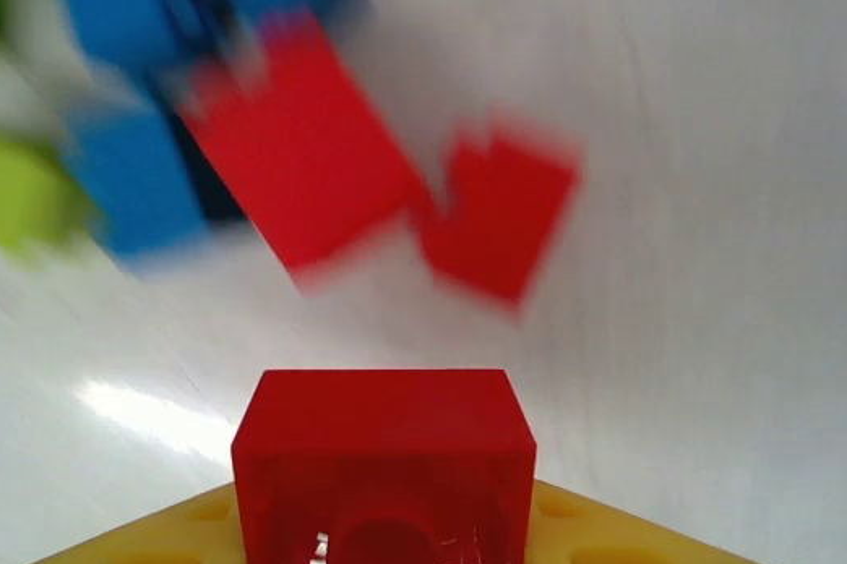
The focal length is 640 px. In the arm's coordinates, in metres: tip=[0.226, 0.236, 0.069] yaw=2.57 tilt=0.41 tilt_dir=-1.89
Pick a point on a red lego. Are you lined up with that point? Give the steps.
Red lego: at (385, 485)
Where the gripper would land: (383, 514)
Error right in the image ~ 0.003 m
Error up in the image ~ 0.015 m
Image right, in the arm's axes = (cos(yaw), sin(yaw)) = (cos(2.57), sin(2.57)) = (-0.841, 0.541)
Image up, in the arm's axes = (-sin(yaw), cos(yaw)) = (-0.541, -0.841)
Move = error right * image right + error up * image up = 0.003 * (-0.841, 0.541) + 0.015 * (-0.541, -0.841) = (-0.011, -0.011) m
Goal = tip + move = (0.226, 0.236) + (-0.011, -0.011) = (0.215, 0.225) m
Length of the move = sqrt((-0.011)**2 + (-0.011)**2) = 0.016 m
Lined up (within 0.02 m)? 0.016 < 0.02, so yes
